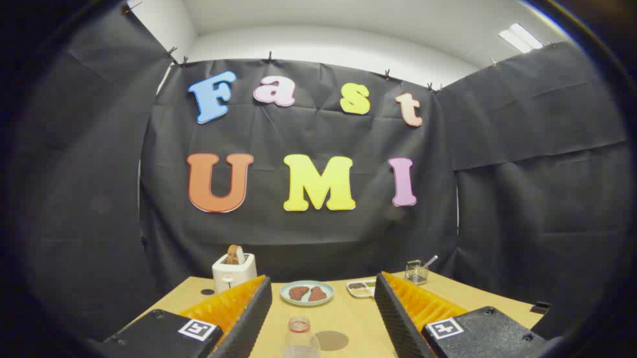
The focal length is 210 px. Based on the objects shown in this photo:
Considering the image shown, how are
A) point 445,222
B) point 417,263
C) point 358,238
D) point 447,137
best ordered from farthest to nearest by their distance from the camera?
point 447,137 > point 445,222 > point 358,238 > point 417,263

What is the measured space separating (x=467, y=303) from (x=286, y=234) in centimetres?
79.1

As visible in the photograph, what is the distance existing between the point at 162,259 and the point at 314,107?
1.19m

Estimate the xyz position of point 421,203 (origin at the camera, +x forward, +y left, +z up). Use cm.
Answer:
(109.9, -58.5, -15.2)

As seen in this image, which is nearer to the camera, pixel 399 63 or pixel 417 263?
pixel 417 263

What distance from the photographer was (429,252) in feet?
3.40

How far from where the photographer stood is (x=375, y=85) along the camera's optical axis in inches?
50.45

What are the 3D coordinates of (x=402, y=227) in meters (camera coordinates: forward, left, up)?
(1.032, -0.442, -0.285)

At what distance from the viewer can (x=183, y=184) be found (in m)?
0.85

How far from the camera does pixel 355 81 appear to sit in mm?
1247

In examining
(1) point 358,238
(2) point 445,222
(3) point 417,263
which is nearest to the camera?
(3) point 417,263

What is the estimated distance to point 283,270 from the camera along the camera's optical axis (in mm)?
841

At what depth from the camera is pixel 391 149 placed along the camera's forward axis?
3.780 feet

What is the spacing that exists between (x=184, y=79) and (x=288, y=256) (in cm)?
130.7

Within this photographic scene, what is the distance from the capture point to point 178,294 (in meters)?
0.53

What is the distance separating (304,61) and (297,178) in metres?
0.91

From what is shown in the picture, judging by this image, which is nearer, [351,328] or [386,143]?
[351,328]

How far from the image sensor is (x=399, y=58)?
1.46m

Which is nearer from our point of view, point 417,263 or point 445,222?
point 417,263

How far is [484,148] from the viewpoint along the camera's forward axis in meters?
0.99

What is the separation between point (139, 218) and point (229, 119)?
0.72 meters

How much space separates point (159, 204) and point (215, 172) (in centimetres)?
32.9

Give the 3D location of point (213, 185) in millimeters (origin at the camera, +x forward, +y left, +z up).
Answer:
(881, 472, -23)
